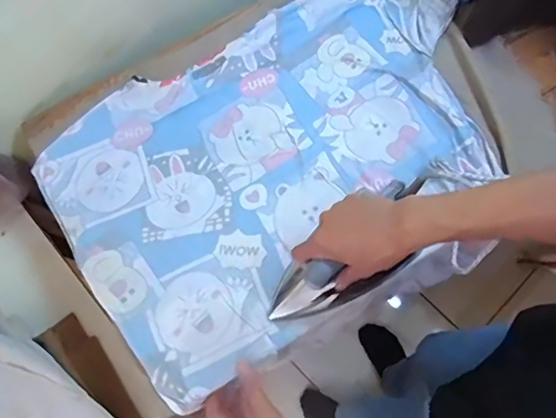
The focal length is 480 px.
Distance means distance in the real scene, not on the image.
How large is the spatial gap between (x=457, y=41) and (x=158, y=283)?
1.785 ft

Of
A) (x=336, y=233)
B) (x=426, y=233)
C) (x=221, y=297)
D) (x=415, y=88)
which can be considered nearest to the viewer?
(x=426, y=233)

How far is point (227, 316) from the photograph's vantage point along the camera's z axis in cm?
61.8

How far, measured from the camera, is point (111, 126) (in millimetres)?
703

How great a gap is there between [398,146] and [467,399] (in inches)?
12.72

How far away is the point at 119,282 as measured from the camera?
633mm

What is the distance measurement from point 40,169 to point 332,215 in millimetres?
443

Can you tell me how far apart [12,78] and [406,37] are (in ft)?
1.861

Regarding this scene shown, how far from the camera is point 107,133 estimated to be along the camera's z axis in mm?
700

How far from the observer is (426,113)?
67.7 cm

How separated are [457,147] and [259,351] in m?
0.374

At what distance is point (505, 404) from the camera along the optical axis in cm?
49.1

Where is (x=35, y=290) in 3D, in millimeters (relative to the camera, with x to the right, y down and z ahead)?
(-384, 128, 765)

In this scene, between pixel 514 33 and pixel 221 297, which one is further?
pixel 514 33

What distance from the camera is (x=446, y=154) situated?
659 mm

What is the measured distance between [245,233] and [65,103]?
0.337 meters

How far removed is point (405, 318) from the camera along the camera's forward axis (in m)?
1.430

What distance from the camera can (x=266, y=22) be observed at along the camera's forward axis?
2.369ft

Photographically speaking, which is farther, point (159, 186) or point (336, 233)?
point (159, 186)

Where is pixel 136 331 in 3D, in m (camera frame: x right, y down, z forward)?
(-0.176, 0.152, 0.611)

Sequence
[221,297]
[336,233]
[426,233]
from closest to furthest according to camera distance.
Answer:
[426,233] → [336,233] → [221,297]

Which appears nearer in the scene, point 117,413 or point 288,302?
point 288,302

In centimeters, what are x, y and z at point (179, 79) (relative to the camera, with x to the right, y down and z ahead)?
(-15.0, -19.7, 71.7)
